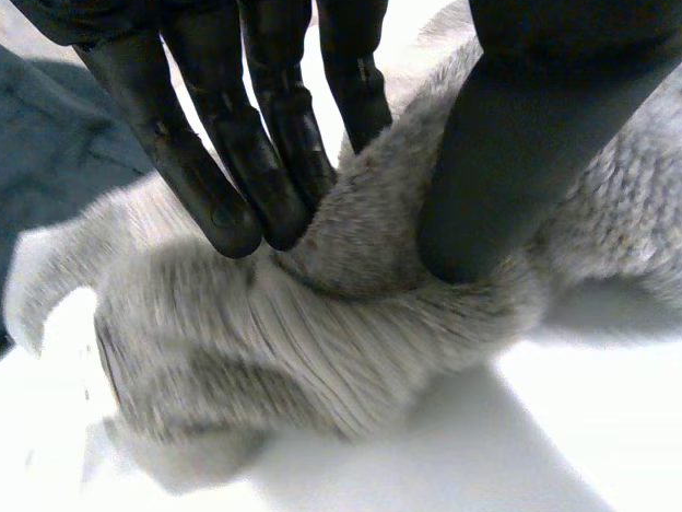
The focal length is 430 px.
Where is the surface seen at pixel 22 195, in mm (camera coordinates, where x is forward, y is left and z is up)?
(250, 188, 36)

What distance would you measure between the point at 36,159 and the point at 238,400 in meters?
0.235

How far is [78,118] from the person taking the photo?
0.947ft

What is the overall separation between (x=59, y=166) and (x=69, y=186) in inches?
0.56

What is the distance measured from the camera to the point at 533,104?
66mm

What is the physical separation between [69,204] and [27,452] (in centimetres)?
16.1

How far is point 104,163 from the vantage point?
289mm

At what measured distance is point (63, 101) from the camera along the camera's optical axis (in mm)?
286

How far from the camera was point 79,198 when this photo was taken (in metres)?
0.270

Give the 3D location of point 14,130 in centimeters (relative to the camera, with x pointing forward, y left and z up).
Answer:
(25.5, 19.6, 7.5)

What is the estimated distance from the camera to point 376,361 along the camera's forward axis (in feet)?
0.379

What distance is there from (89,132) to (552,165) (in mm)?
310

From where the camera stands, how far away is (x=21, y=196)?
25.0 centimetres

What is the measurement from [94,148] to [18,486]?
0.714 feet

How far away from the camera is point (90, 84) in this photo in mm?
314

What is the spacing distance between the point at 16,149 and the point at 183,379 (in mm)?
222

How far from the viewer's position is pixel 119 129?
303mm

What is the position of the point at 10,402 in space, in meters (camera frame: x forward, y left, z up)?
(0.177, 0.138, -0.061)
